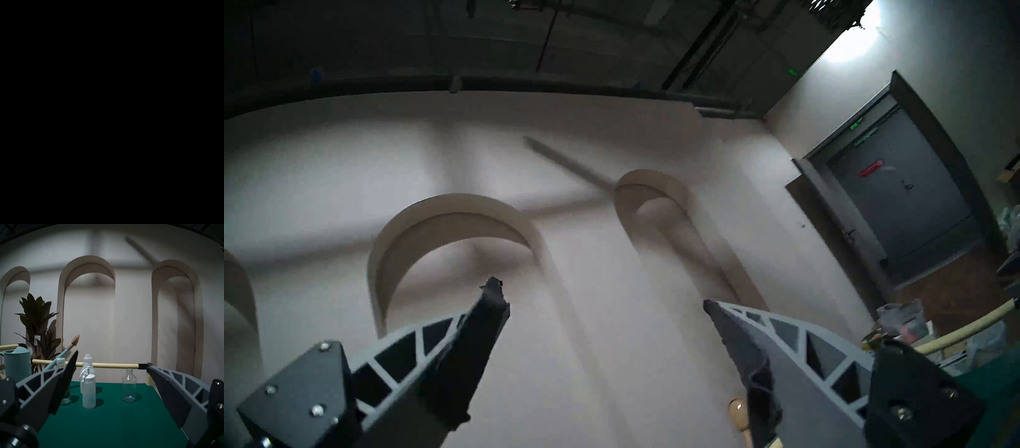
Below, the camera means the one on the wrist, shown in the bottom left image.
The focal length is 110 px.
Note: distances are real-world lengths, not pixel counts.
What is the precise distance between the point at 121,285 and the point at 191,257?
4.216ft

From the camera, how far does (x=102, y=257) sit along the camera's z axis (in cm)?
145.7

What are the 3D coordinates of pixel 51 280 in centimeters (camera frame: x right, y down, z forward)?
(-86.6, -79.1, 145.9)

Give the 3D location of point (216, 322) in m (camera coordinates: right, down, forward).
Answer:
(1.580, -0.202, 1.414)

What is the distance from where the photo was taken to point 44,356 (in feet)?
4.452

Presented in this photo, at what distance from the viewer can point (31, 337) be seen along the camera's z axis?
1.260m

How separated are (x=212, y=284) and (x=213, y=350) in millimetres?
1048

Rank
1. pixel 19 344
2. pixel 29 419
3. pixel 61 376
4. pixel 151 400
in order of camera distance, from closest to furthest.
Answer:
pixel 29 419, pixel 61 376, pixel 151 400, pixel 19 344

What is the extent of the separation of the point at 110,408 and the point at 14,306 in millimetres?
2235

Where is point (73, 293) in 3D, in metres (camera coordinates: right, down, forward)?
(-0.595, -0.656, 1.655)

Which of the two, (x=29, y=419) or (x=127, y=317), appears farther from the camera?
(x=127, y=317)

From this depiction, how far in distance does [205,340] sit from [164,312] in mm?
728

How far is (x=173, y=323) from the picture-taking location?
1.626 m

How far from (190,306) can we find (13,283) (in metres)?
3.103

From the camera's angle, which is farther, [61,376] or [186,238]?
[186,238]

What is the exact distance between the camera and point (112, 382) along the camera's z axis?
4.985ft

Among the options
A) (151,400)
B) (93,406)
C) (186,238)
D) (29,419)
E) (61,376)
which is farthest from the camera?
(186,238)

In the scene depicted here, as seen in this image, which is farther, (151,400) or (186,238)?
(186,238)

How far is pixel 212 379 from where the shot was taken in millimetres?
1397

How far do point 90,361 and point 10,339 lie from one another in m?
2.028

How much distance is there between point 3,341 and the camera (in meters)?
1.657

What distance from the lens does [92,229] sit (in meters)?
1.463

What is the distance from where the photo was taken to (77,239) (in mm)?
1463
